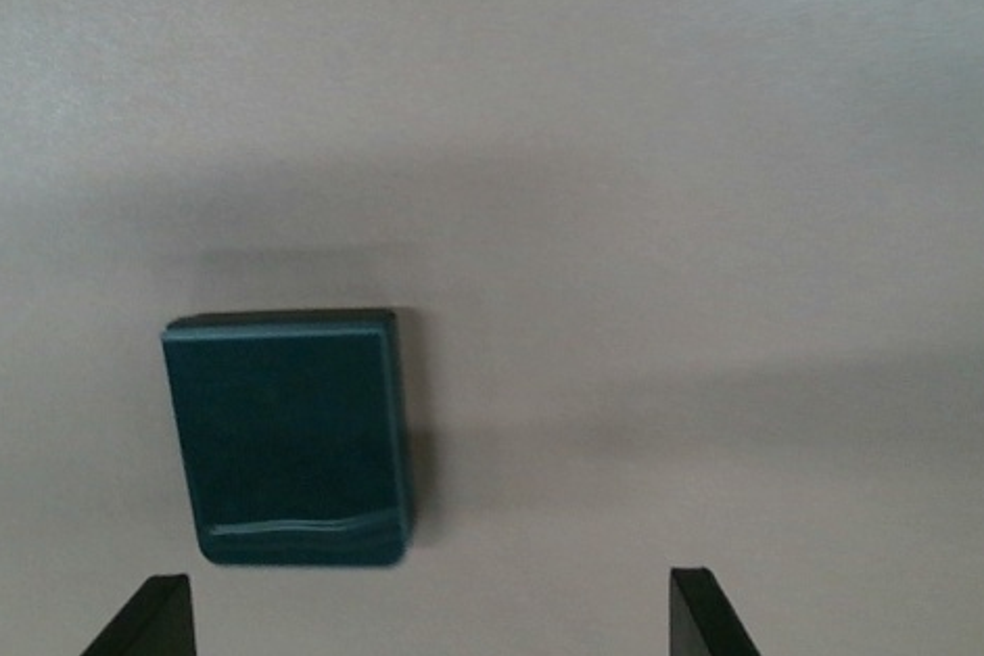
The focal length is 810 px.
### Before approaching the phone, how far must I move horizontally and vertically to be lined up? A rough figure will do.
Left 5 cm, up 1 cm

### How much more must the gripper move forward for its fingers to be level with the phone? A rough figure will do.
Approximately 8 cm

